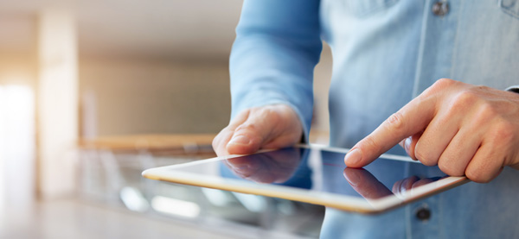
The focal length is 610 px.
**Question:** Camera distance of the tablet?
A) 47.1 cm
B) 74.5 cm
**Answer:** A)

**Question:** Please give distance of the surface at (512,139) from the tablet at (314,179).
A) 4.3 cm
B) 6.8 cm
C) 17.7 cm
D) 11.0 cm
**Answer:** C)

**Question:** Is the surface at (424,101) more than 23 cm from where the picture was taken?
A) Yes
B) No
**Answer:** A)

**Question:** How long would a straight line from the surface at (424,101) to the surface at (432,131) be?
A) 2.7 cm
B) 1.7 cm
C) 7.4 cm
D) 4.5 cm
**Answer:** A)

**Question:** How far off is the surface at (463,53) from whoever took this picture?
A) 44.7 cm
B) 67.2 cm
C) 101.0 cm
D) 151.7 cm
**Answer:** B)

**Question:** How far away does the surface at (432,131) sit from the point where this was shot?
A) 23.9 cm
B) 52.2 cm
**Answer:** B)

